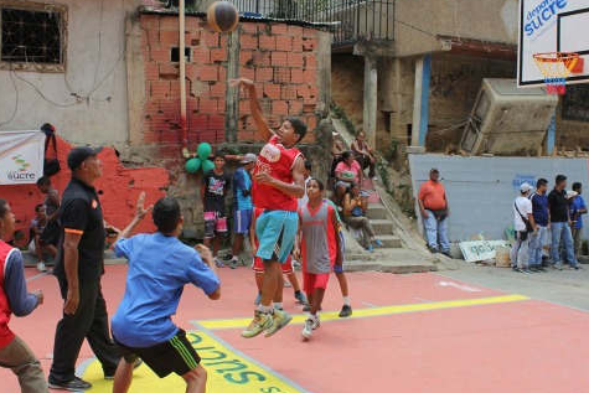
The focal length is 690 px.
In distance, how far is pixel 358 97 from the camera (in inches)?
724

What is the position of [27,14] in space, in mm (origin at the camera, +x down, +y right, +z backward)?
(-3011, -4400, -11624)

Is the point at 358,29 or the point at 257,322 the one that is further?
the point at 358,29

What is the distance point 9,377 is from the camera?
5739mm

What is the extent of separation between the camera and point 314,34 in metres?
13.6

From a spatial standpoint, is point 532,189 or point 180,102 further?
point 532,189

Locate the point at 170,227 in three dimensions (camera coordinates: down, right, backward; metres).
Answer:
(0.19, -0.78, -4.36)

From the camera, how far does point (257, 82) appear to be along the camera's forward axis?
43.1ft

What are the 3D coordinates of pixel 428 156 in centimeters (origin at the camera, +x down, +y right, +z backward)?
(-90, 304, -1554)

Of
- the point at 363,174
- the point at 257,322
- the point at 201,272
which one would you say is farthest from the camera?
the point at 363,174

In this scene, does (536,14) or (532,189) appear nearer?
(536,14)

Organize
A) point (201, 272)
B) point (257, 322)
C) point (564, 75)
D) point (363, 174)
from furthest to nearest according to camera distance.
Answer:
point (363, 174), point (564, 75), point (257, 322), point (201, 272)

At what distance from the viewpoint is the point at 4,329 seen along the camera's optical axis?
4212 mm

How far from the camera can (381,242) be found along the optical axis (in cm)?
1384

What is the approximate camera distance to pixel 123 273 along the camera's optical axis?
11.0 metres

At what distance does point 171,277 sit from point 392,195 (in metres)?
12.3

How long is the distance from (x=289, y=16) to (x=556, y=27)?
10.6 meters

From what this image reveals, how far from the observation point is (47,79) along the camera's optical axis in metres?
11.8

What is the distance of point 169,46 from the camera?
12461 millimetres

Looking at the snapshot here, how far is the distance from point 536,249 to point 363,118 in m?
5.72

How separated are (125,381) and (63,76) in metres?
8.57

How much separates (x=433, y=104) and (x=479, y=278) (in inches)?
264

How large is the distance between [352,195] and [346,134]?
12.3 feet
